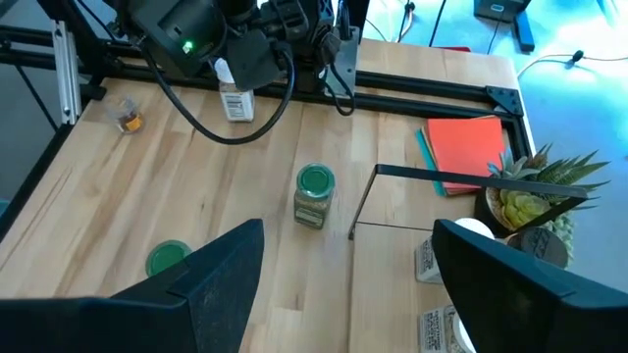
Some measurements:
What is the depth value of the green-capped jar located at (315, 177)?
36.8 centimeters
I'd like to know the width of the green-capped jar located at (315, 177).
4.3 centimeters
